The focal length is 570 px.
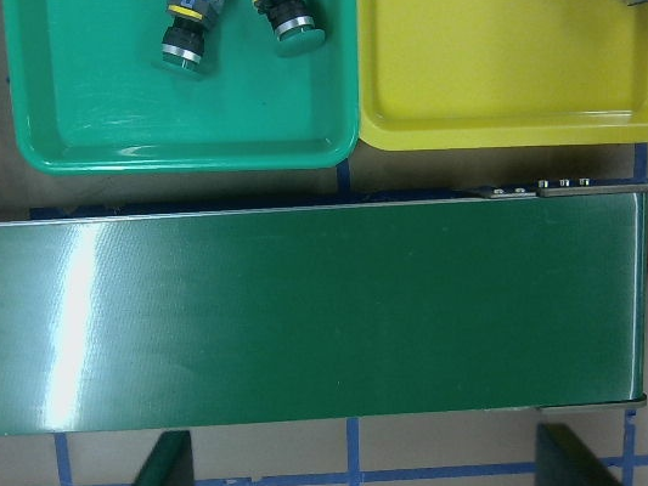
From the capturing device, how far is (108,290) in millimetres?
386

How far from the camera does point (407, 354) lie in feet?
1.307

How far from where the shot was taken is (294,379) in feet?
1.309

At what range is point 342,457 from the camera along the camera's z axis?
1.598 feet

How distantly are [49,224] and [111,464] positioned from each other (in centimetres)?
22.7

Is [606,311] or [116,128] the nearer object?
[606,311]

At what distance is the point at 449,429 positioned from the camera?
48.5 centimetres

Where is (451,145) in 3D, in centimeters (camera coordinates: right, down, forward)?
(9.4, -7.2, 41.5)

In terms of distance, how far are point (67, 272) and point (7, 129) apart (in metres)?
0.136

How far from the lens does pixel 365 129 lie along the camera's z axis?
411mm

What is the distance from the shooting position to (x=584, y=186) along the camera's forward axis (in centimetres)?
38.3

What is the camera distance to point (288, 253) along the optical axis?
38.5 cm

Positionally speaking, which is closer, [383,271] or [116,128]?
[383,271]

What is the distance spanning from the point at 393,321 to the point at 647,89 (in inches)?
10.51

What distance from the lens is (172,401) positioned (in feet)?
1.308

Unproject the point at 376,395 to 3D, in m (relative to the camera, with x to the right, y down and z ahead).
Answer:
(0.037, 0.108, 0.402)

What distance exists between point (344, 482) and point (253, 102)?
1.077 feet

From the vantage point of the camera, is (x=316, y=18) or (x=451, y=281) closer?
(x=451, y=281)

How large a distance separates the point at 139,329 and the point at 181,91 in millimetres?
180

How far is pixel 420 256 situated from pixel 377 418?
0.555ft

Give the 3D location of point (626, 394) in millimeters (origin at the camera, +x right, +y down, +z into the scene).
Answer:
(216, 108, 406)
